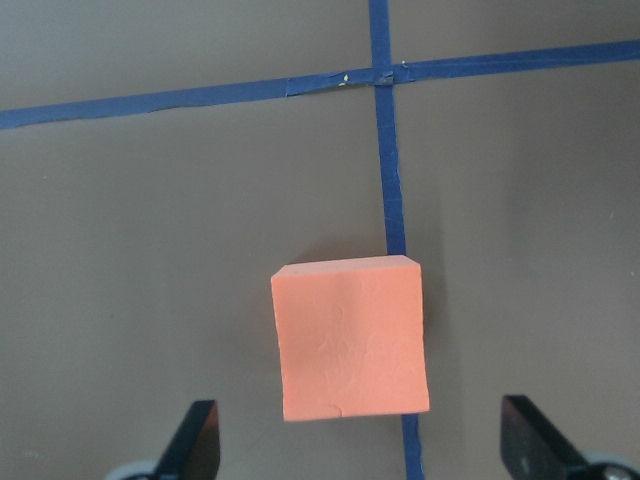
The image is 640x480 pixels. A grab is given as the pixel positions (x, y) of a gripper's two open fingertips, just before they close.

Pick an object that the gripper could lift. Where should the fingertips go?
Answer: [[262, 333], [435, 318]]

